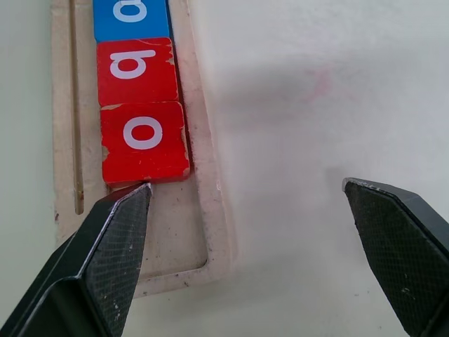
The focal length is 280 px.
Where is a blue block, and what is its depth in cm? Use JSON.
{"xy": [119, 19], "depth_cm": 11.9}
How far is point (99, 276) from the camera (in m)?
0.06
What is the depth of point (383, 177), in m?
0.12
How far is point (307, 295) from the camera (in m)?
0.10
